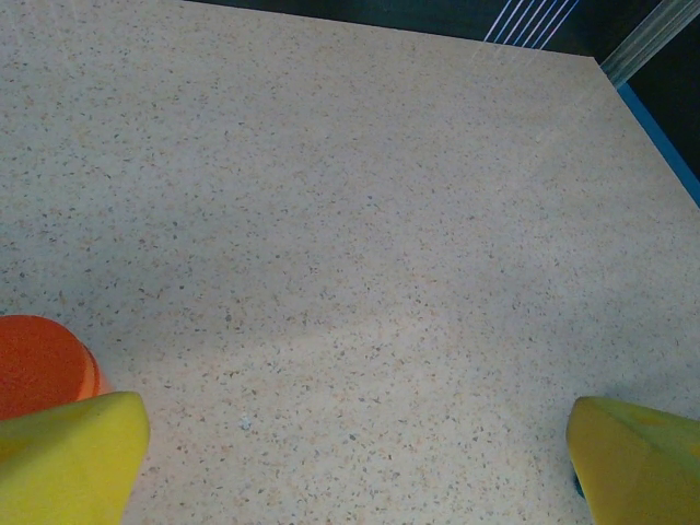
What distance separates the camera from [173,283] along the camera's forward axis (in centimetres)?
29.7

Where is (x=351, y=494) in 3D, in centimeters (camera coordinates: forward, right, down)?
(27.2, 0.1, 15.0)

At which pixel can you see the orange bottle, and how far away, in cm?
(38, 366), 15.6 cm

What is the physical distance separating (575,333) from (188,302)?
344 millimetres

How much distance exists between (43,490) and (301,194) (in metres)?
0.319

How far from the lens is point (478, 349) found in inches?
13.97

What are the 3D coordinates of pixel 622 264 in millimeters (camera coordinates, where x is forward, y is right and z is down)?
(471, 305, 3)

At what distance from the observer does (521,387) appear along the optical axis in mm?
351

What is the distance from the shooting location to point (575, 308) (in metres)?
0.414

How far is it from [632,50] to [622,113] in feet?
0.405

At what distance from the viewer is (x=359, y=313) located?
33.4 cm

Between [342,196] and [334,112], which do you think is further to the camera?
[334,112]

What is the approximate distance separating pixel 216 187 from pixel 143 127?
8.0cm

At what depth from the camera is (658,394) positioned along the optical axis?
0.398 metres

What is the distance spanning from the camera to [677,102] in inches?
25.64

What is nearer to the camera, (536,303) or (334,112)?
(536,303)

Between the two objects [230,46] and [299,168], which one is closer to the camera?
[299,168]

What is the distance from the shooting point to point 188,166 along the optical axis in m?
0.345
